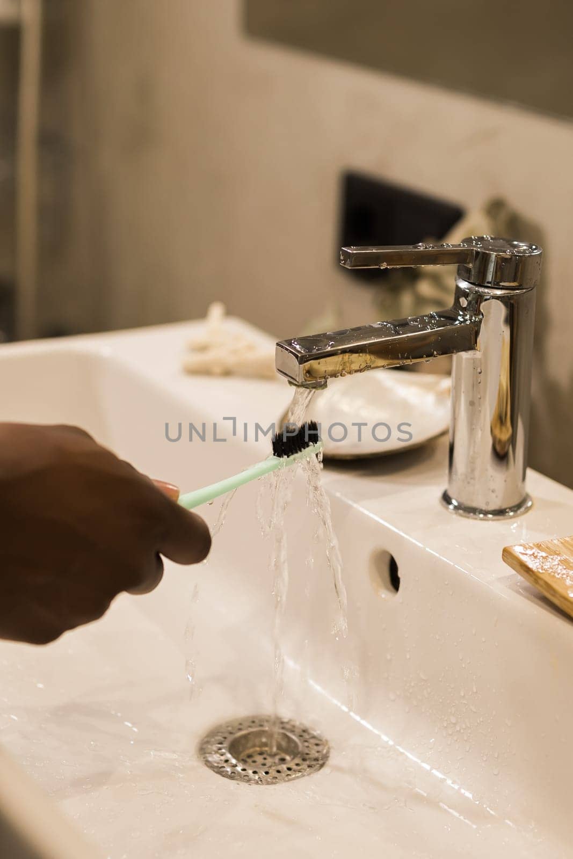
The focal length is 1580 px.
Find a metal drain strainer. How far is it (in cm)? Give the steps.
Position in the image: (257, 754)
Opposite edges: (198, 748), (329, 751)
Apparent size = √((329 - 198)² + (751 - 748)²) = 131 px
Real size ≈ 7.2 cm
Depth = focal length × real size / apparent size = 1580 × 7.2 / 131 = 86.8 cm
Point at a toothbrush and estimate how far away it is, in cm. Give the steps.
Position in the image: (278, 460)
Opposite edges: (182, 505), (318, 433)
Apparent size = √((318 - 182)² + (505 - 433)²) = 154 px
Real size ≈ 7.9 cm
Depth = focal length × real size / apparent size = 1580 × 7.9 / 154 = 81.1 cm
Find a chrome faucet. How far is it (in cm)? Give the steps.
Position in the image: (474, 362)
Opposite edges: (397, 246), (526, 509)
Apparent size = √((526 - 397)² + (509 - 246)²) = 293 px
Real size ≈ 15.3 cm
Depth = focal length × real size / apparent size = 1580 × 15.3 / 293 = 82.5 cm
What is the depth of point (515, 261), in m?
0.805
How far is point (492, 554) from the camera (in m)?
0.840
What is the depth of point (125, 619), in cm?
98.2
